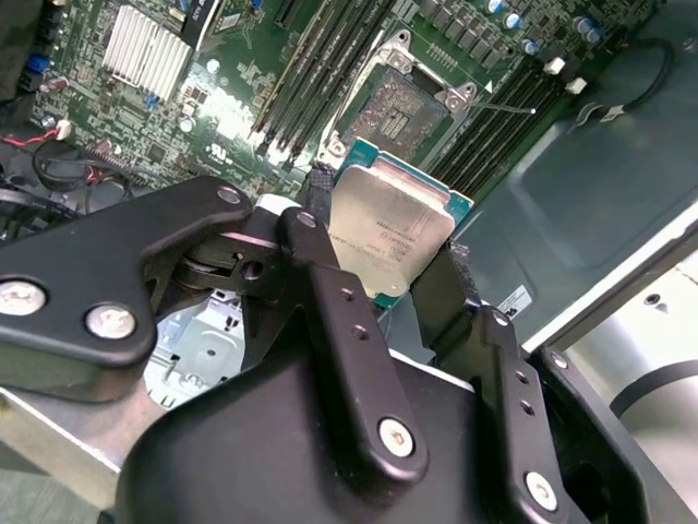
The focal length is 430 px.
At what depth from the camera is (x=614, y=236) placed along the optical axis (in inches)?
8.11

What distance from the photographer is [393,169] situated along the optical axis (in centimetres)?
13.8

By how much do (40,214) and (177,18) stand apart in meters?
0.152

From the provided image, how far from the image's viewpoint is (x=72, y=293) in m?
0.062

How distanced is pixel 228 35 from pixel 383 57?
0.325 ft

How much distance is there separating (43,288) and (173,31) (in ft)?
0.866

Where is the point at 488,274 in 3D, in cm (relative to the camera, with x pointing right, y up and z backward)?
(9.1, -1.0, -28.1)

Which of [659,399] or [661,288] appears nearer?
[659,399]

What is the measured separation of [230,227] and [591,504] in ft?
0.317

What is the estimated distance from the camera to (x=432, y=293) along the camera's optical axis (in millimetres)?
144

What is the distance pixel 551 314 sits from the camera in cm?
21.3

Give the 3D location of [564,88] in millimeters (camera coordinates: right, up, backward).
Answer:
(141, 111, -279)

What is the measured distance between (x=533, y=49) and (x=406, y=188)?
0.640ft

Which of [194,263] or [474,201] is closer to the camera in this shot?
[194,263]

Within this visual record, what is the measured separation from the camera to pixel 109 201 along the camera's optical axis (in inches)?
13.09

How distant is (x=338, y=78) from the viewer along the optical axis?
0.281 m

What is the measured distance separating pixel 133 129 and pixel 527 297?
0.284m

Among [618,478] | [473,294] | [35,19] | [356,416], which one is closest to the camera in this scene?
[356,416]

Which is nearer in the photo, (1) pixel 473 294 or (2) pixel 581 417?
(2) pixel 581 417

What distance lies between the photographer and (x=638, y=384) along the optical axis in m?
0.327

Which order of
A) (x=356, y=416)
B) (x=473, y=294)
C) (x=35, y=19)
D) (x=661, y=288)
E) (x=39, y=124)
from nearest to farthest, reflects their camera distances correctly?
1. (x=356, y=416)
2. (x=473, y=294)
3. (x=35, y=19)
4. (x=39, y=124)
5. (x=661, y=288)

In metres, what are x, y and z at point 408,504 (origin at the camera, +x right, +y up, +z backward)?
(0.009, -0.035, -0.062)

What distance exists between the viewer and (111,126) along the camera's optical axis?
304mm
